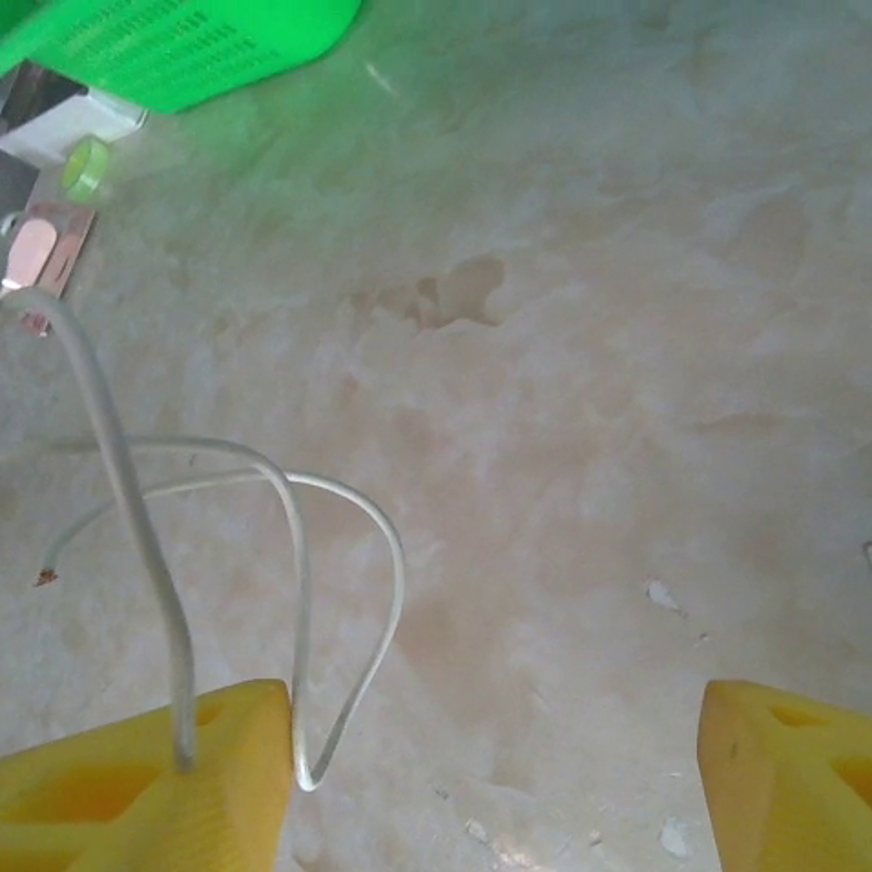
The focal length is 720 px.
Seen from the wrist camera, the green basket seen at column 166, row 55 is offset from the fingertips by 16.3 centimetres left.
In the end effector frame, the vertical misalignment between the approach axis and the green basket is 9.4 centimetres up.
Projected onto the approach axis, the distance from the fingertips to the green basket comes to 33.8 centimetres.
